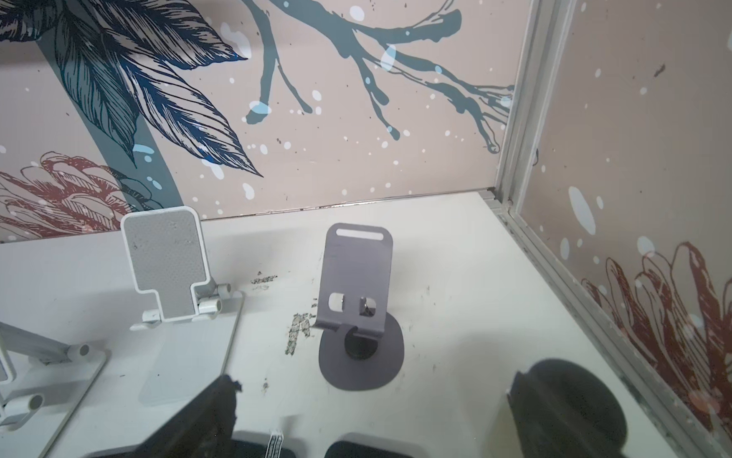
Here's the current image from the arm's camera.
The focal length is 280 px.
**The point at (246, 287) or the white stand at pixel (168, 263): which one is farther away from the camera? Reply in plain English.**
Looks like the point at (246, 287).

**Say the depth of the purple stand at pixel (356, 279). Reply in plain English.**
The purple stand at pixel (356, 279) sits about 9 in away.

**Next: the point at (162, 430) or the point at (90, 257), which is closer to the camera? Reply in plain English.**
The closer one is the point at (162, 430).

**Please identify which of the point at (668, 430) and the point at (462, 79) is nearest the camera. Reply in plain English.**
That would be the point at (668, 430).

**Pick the nearer of the point at (378, 410) and the point at (494, 164). Reply in plain English.**
The point at (378, 410) is in front.

**How far do you reckon the white stand at pixel (168, 263) is from the purple stand at pixel (356, 279)? Reply in plain English.**
My estimate is 7 in.

